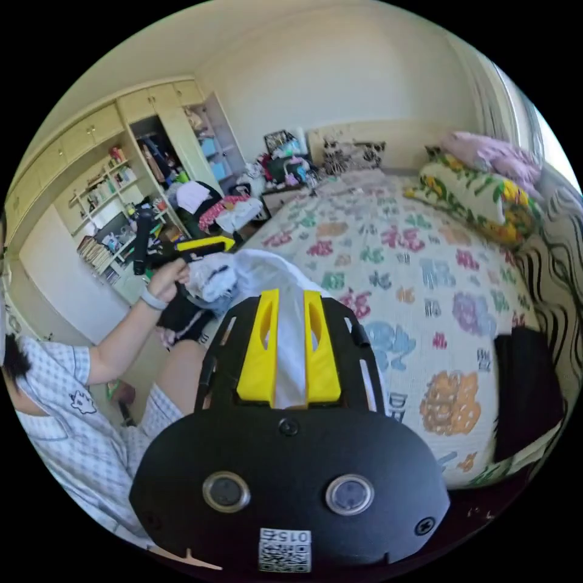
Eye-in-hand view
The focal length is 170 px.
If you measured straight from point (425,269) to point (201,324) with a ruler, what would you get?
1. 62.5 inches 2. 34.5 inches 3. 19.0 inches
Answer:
2
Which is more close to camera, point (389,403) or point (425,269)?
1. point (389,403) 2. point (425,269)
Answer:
1
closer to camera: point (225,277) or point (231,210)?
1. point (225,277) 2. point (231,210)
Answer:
1
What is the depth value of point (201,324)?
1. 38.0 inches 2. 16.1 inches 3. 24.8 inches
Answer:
3
